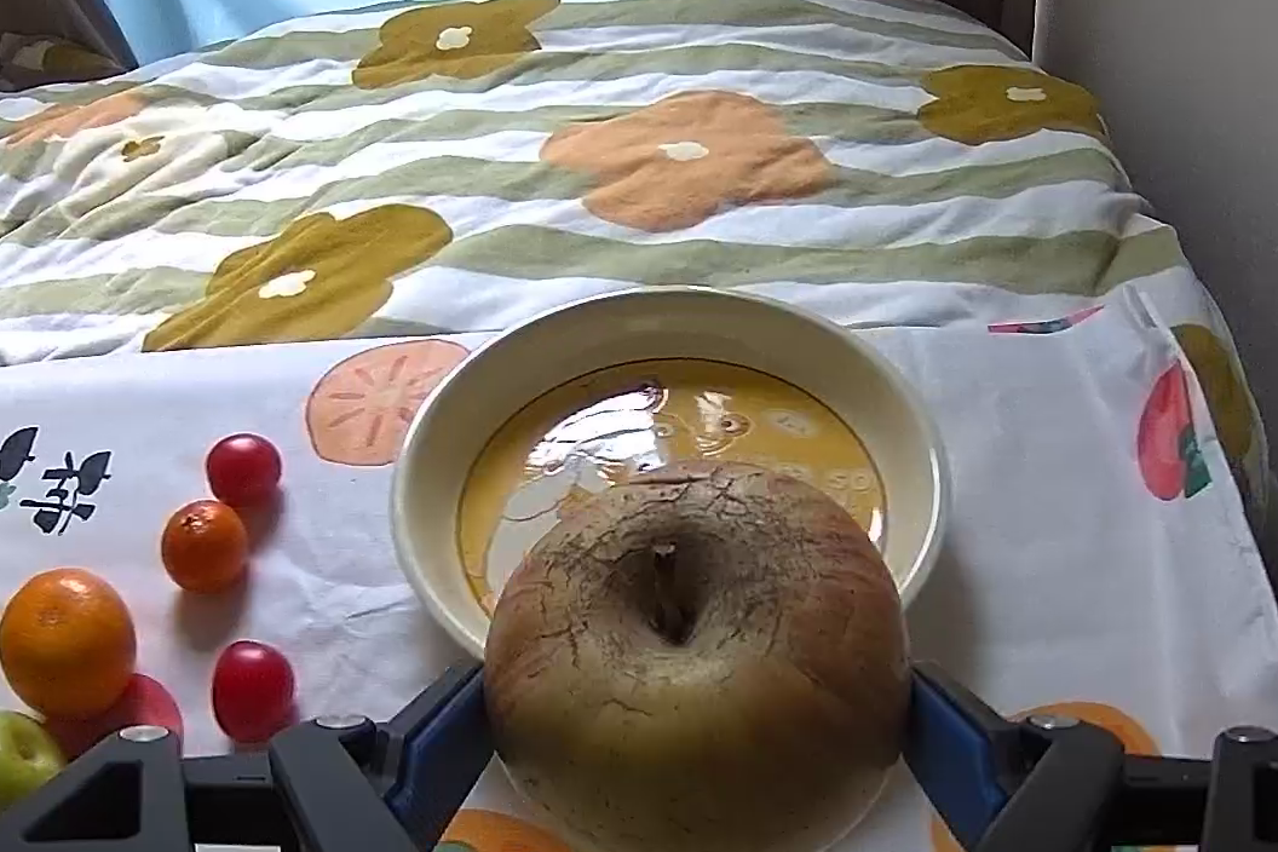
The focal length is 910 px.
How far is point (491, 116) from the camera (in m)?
0.95
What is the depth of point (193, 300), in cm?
77.2
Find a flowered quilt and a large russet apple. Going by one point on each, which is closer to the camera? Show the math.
Flowered quilt: at (862, 157), depth ≈ 88.3 cm
Large russet apple: at (694, 660), depth ≈ 11.3 cm
Depths: 11.3 < 88.3
Closer: large russet apple
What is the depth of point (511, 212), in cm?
81.3
